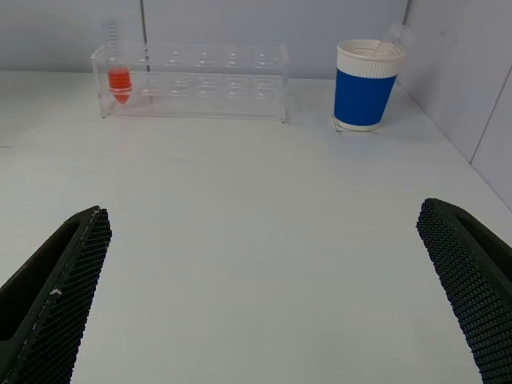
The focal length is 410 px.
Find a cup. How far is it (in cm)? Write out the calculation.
Position in the image: (365, 70)
Opposite edges: (367, 130), (372, 40)
Apparent span = √((372 - 367)² + (130 - 40)²) = 90 px
Real span ≈ 10.9 cm
Distance from the camera = focal length · real span / apparent span = 410 · 10.9 / 90 = 49.7 cm
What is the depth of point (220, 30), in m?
0.632
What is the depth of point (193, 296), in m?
0.289
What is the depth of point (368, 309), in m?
0.283
